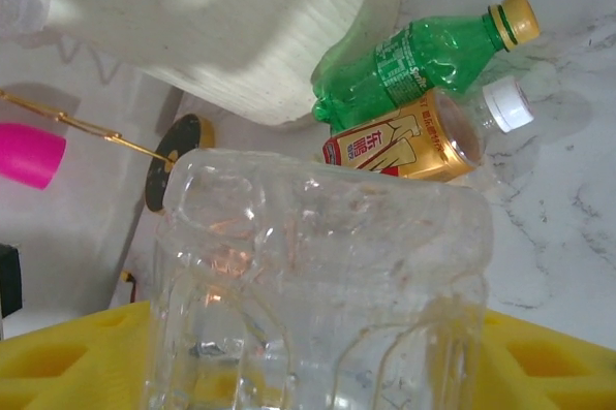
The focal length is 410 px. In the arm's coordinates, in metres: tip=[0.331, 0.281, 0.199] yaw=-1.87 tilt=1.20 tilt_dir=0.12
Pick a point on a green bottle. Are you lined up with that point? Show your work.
Green bottle: at (414, 65)
Going straight down, the gripper lands at: (559, 384)
Gap right in the image ≈ -0.009 m
Gap up in the image ≈ 0.182 m
Image right, in the arm's axes = (cos(yaw), sin(yaw)) = (cos(-1.87), sin(-1.87)) = (-0.295, -0.956)
Image up, in the arm's axes = (-sin(yaw), cos(yaw)) = (0.956, -0.295)
Move = gap right × image right + gap up × image up = -0.009 × (-0.295, -0.956) + 0.182 × (0.956, -0.295) = (0.177, -0.045) m
Target = tip + move = (0.331, 0.281) + (0.177, -0.045) = (0.508, 0.236) m
Length of the move = √(0.177² + (-0.045)²) = 0.183 m
Lined up (within 0.02 m)? 0.183 ≥ 0.02, so no
